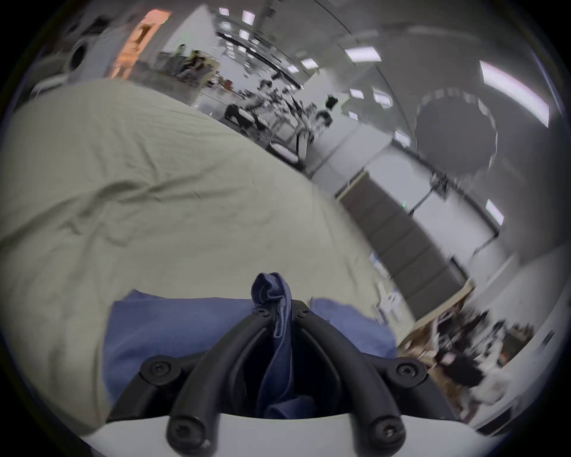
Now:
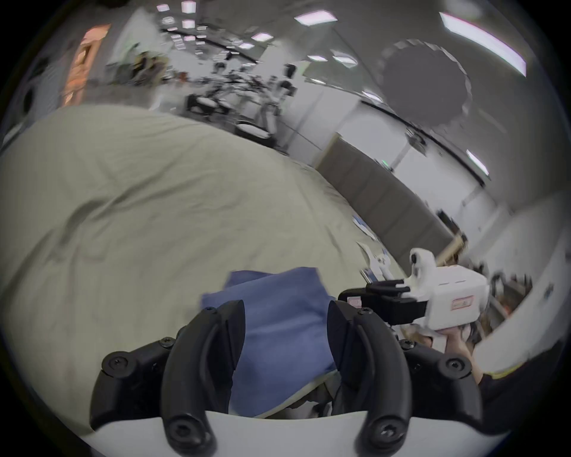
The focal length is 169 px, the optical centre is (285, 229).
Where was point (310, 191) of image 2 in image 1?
[333, 222]
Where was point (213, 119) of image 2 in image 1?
[249, 133]
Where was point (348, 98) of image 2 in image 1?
[380, 137]
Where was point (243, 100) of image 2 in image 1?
[280, 121]
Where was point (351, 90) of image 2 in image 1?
[384, 130]
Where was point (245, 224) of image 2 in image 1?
[273, 243]
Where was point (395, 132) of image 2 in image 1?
[420, 176]
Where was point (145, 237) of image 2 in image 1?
[177, 232]
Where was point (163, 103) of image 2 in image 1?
[203, 106]
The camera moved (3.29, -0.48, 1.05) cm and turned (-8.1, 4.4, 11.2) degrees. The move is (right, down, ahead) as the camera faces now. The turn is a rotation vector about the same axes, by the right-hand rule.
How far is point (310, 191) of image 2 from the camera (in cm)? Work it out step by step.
Same point in image 1: (333, 222)
Lens distortion: small
Without the rotation = (333, 222) rotated by (8.1, -4.4, -11.2) degrees = (316, 190)
Shift in x = 316 - 310 = 6 px, too small to triangulate
Estimated depth ~ 79.1 cm
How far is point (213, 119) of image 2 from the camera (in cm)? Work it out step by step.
Same point in image 1: (249, 133)
Lens distortion: too large to triangulate
Estimated depth ~ 294.1 cm
